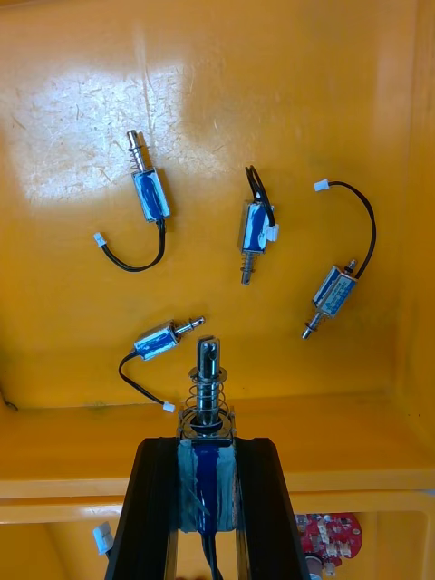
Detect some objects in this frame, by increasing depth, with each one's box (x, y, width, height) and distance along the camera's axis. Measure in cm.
white cable connector: [266, 224, 13, 18]; 21.0 cm
white cable connector: [314, 179, 16, 13]; 21.1 cm
yellow plastic bin: [0, 0, 435, 580]; 21.5 cm
white cable connector: [93, 232, 14, 15]; 23.1 cm
white cable connector: [163, 401, 13, 12]; 26.8 cm
white cable connector: [339, 542, 13, 16]; 29.0 cm
red circuit board: [296, 513, 66, 53]; 29.1 cm
white cable connector: [325, 543, 13, 14]; 29.2 cm
white cable connector: [324, 562, 11, 14]; 30.3 cm

